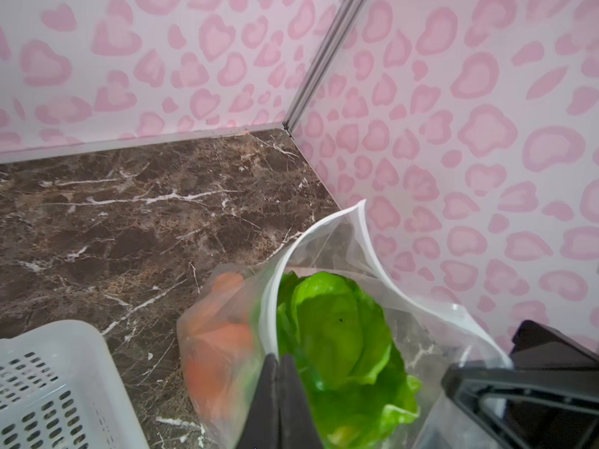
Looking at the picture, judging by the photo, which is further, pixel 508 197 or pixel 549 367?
pixel 508 197

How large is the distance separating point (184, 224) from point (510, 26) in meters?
0.636

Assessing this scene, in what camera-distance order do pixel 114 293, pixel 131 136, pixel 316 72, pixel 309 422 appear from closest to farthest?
pixel 309 422
pixel 114 293
pixel 131 136
pixel 316 72

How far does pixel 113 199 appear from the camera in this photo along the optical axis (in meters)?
0.402

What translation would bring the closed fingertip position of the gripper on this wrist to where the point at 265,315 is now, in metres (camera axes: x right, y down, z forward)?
(-0.006, -0.013, 0.018)

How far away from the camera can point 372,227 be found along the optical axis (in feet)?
2.380

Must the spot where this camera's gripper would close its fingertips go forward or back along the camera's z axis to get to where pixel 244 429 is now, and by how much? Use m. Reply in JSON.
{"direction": "back", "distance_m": 0.033}

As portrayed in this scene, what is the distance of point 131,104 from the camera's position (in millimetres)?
442

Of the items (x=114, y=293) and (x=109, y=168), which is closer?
(x=114, y=293)

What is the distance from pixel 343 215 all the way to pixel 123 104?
488 millimetres

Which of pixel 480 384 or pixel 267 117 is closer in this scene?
pixel 480 384

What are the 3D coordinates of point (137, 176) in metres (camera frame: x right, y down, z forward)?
(-0.302, -0.083, 0.442)

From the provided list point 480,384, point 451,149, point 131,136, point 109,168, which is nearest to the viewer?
point 480,384

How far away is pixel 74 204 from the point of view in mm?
368

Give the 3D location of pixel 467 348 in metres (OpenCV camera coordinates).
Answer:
(0.091, 0.063, 0.147)

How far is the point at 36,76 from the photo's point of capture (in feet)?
1.068

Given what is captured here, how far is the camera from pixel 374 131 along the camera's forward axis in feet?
2.112

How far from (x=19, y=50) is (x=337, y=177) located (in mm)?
663

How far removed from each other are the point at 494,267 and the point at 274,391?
0.642 metres

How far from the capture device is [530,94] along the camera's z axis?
45.8cm

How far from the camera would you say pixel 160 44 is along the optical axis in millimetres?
399

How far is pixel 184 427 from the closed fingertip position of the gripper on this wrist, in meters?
0.326

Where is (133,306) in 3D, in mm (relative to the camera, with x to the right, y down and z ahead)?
(-242, 111, 347)

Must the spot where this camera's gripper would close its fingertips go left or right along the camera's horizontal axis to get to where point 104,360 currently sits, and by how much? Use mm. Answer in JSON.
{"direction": "left", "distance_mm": 179}

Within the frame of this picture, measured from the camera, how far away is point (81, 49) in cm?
33.7

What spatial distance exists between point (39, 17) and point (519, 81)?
0.721m

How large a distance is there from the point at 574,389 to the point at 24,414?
17.99 inches
